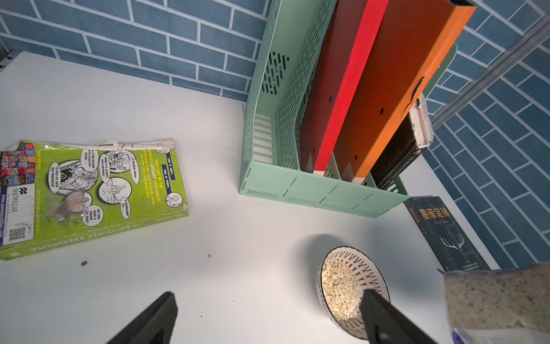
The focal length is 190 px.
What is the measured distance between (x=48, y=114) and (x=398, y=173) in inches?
23.21

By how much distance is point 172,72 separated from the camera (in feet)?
1.496

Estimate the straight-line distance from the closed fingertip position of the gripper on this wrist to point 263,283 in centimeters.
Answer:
21.3

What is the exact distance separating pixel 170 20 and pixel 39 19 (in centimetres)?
22.7

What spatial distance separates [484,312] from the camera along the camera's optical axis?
0.191 meters

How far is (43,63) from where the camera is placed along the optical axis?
371mm

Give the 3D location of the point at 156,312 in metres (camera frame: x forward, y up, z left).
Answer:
(0.077, -0.048, 0.045)

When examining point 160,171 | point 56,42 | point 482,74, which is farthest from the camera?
point 482,74

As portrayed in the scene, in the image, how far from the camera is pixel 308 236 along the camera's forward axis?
1.171 ft

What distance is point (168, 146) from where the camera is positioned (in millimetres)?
316

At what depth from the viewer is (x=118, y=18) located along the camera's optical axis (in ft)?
1.216

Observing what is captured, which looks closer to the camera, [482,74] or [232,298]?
[232,298]

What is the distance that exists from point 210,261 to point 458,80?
2.682 ft

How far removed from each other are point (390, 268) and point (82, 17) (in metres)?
0.744

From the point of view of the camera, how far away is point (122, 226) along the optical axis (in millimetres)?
251

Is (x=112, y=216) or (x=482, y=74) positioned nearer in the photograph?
(x=112, y=216)

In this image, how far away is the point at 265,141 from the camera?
0.452 metres

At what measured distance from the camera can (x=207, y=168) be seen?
0.360 meters

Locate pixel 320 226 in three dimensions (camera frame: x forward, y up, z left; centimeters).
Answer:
(37.8, -7.7, -10.2)

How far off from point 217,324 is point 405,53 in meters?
0.385

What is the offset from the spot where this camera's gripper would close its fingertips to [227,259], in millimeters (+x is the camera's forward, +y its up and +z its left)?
(194, -55, 63)

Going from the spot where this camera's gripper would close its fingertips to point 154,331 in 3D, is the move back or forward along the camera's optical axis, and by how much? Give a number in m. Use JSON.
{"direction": "back", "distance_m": 0.022}

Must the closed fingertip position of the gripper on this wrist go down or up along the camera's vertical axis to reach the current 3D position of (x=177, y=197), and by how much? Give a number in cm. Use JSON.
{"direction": "up", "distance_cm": 3.2}

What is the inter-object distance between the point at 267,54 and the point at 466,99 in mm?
689

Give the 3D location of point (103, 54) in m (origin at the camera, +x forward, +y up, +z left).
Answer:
(0.411, 0.260, 0.352)

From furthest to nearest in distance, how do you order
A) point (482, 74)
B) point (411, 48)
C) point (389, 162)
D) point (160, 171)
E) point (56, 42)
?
point (482, 74) → point (56, 42) → point (389, 162) → point (160, 171) → point (411, 48)

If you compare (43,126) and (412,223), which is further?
(412,223)
